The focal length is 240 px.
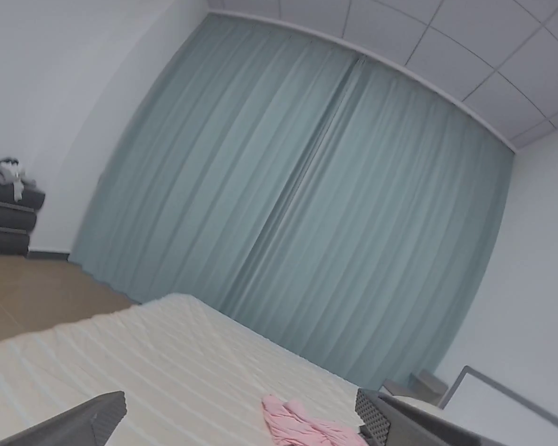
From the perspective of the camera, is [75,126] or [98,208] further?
[98,208]

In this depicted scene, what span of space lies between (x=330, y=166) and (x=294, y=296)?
1018 millimetres

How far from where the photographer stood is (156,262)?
1.800 metres

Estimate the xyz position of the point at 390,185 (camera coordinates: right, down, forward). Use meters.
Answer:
(0.857, -0.305, 1.877)

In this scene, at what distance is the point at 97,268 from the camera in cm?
177.8

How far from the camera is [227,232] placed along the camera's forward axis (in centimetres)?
182.9

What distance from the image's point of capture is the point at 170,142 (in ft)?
6.454

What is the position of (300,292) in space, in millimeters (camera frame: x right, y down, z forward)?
(163, 494, 1737)

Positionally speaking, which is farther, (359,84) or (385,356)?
(359,84)

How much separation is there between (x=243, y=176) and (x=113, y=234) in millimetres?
1233

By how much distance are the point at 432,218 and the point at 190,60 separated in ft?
8.278

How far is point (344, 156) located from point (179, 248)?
147.1 centimetres

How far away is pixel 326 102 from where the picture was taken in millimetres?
1989

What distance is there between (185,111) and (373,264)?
6.493 ft

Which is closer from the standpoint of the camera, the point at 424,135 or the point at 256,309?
the point at 256,309

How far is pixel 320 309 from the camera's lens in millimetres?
1716

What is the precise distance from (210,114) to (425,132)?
1.798 m

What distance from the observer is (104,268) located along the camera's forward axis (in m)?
1.786

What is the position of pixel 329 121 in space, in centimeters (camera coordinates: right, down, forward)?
(41.3, -81.2, 195.9)

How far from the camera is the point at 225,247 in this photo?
1.807 metres

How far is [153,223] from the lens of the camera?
6.113ft
